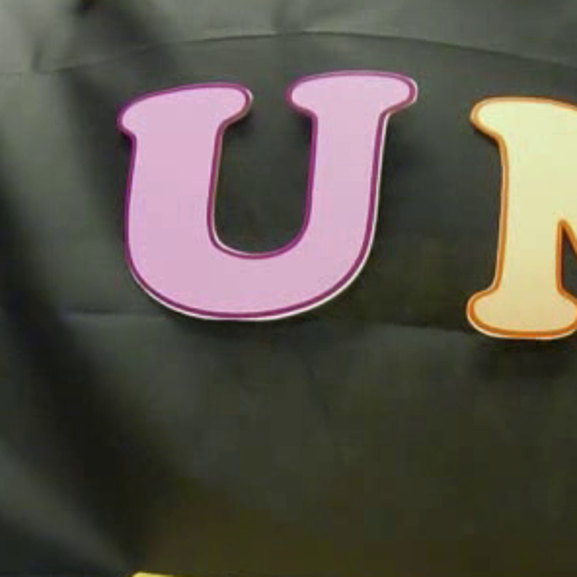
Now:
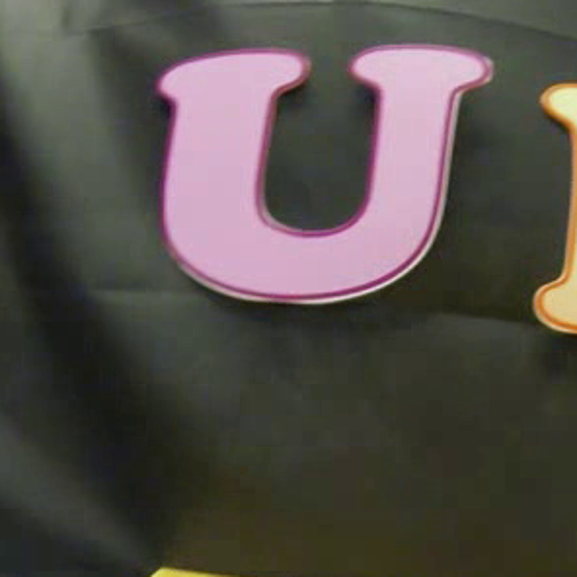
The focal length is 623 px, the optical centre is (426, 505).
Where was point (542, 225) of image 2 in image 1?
[475, 236]
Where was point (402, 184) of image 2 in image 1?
[338, 205]
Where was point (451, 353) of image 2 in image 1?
[393, 362]
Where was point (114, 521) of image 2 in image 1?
[94, 528]
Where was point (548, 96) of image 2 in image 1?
[478, 111]
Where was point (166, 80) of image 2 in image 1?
[126, 116]
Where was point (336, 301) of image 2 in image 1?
[282, 317]
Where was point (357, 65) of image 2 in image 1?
[295, 94]
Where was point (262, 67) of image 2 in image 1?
[210, 100]
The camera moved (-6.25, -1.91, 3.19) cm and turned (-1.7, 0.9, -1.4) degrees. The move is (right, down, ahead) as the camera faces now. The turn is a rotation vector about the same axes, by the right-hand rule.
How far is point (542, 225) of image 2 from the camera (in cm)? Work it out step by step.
Same point in image 1: (475, 236)
Lens distortion: too large to triangulate
Estimated depth ~ 53.0 cm
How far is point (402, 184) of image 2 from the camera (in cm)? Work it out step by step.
Same point in image 1: (338, 205)
Lens distortion: too large to triangulate
Estimated depth ~ 50.1 cm
